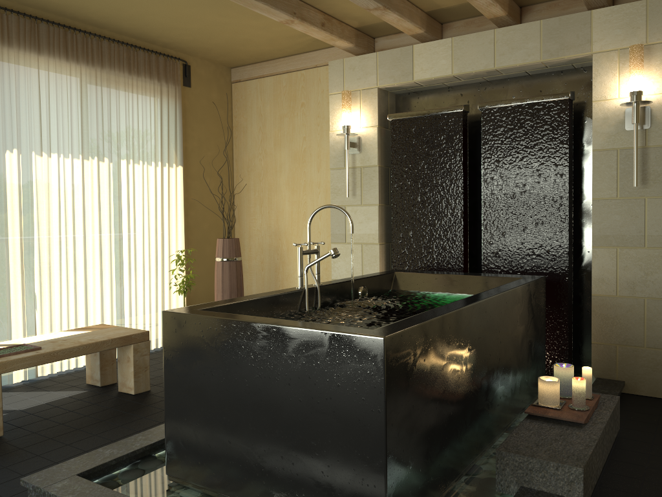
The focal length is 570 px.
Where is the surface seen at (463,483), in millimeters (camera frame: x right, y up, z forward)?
(554, -1022, 2404)

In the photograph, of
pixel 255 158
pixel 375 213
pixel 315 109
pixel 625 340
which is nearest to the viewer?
pixel 625 340

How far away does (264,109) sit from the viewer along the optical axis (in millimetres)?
5571

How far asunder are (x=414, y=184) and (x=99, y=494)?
3005mm

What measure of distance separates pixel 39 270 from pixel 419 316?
3.11 metres

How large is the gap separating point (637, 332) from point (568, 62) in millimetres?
1814

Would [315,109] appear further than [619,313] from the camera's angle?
Yes

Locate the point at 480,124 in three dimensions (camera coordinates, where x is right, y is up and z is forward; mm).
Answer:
(1142, 878, 4374)

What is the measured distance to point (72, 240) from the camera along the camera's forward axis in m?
4.34

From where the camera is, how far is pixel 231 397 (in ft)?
7.29

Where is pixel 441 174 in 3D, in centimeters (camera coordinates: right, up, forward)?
(82, 49, 426)

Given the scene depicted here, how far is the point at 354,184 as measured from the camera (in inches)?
183

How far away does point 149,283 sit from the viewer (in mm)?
4926

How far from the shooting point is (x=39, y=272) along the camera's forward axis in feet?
13.5

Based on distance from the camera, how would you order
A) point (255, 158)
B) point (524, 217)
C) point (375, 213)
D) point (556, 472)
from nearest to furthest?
point (556, 472) → point (524, 217) → point (375, 213) → point (255, 158)

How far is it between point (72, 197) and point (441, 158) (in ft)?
9.13

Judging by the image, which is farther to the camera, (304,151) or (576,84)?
(304,151)

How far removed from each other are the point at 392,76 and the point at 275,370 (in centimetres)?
299

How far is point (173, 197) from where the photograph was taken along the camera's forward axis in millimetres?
5125

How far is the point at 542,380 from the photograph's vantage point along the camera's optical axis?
2.69 m

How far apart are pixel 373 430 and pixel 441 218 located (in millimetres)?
2617

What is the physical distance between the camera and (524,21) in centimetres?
418
